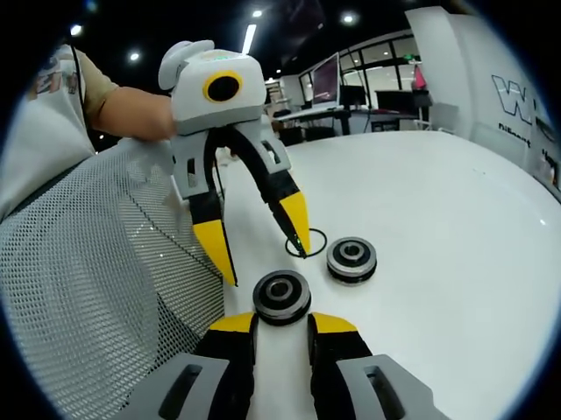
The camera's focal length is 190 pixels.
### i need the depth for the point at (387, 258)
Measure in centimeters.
15.2

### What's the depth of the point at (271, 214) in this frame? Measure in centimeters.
25.2

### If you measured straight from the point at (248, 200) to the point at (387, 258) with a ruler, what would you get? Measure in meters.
0.225

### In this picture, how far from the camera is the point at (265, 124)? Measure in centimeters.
14.9

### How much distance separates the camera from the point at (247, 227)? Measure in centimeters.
23.8

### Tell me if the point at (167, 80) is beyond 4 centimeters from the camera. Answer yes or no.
Yes

